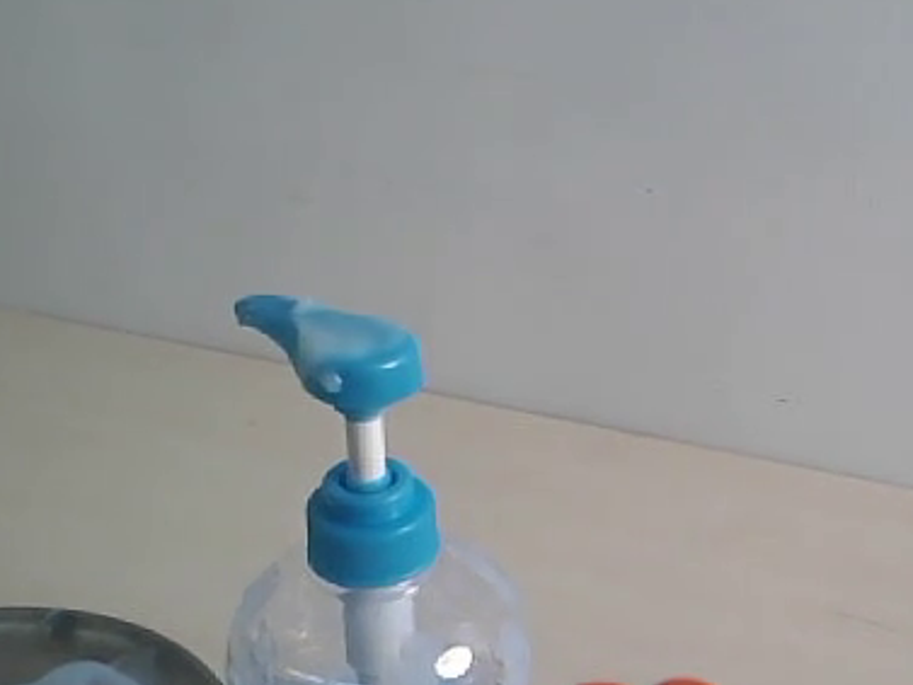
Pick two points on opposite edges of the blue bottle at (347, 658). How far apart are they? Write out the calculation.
True size ≈ 8.6 cm
Edge pixels: (225, 661), (528, 654)
Size in pixels = √((528 - 225)² + (661 - 654)²) = 303 px
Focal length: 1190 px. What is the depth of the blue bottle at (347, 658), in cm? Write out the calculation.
Depth = focal length × true size / size in pixels = 1190 × 8.6 / 303 = 33.8 cm
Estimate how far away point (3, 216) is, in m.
0.856
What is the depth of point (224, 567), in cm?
64.4
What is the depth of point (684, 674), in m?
0.580
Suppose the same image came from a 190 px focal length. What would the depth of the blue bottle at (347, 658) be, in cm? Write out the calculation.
Depth = focal length × true size / size in pixels = 190 × 8.6 / 303 = 5.4 cm
